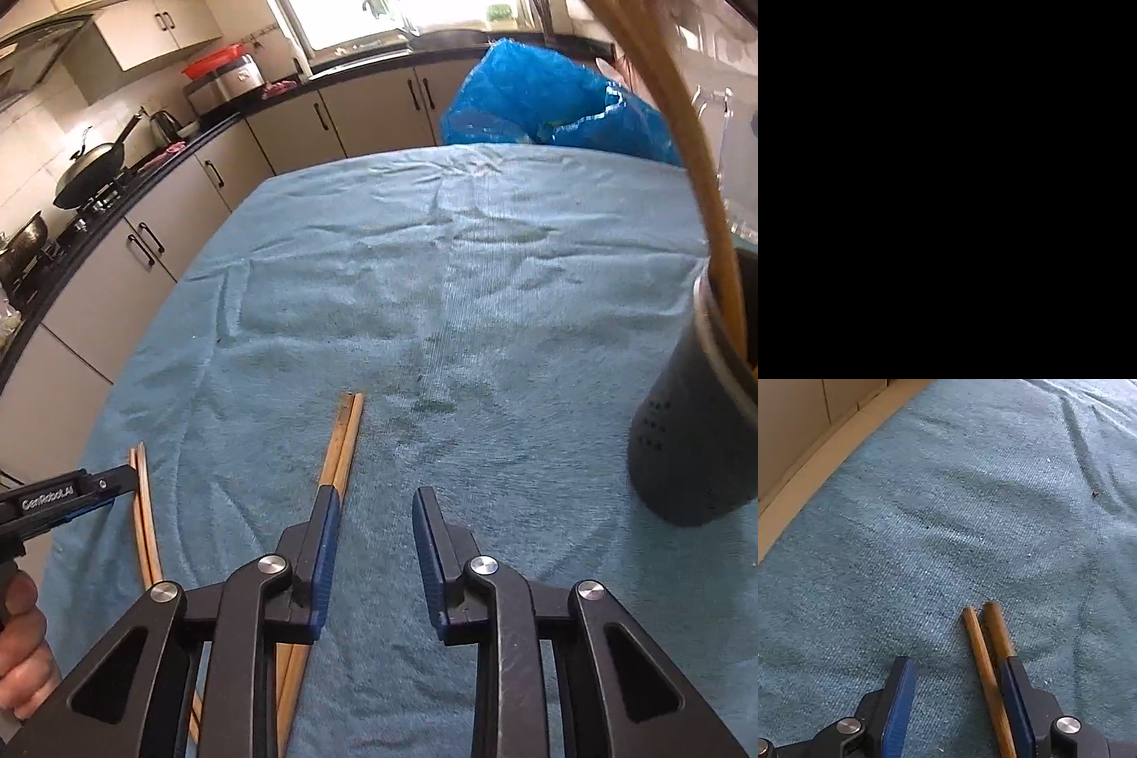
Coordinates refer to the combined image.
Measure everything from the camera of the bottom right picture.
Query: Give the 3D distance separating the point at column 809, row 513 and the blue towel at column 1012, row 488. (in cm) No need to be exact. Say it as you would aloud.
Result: Eleven centimetres
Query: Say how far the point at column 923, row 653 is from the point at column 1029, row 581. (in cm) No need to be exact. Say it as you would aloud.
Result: Six centimetres
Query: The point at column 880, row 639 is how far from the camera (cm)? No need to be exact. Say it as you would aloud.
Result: Thirteen centimetres
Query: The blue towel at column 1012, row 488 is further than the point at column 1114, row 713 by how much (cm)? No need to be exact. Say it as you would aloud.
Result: Four centimetres
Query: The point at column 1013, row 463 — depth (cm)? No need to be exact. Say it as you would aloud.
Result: Eighteen centimetres
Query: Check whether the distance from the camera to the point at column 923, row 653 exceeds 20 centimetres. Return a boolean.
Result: False
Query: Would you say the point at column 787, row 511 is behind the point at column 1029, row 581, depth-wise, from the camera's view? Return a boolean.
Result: True
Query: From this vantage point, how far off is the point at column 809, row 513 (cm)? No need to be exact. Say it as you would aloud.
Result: Fifteen centimetres
